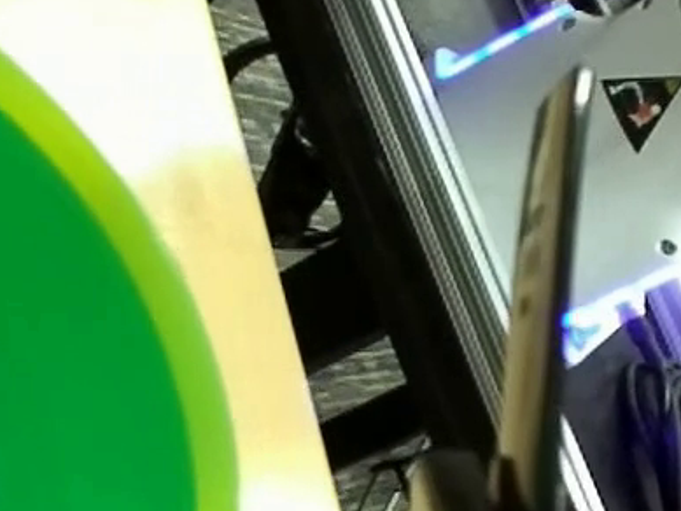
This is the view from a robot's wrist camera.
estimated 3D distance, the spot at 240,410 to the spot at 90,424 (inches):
3.9
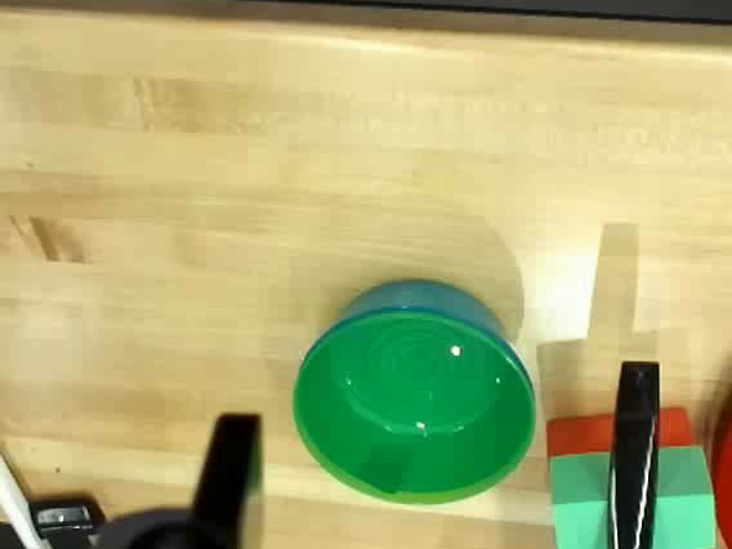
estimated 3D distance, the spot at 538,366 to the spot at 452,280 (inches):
2.7
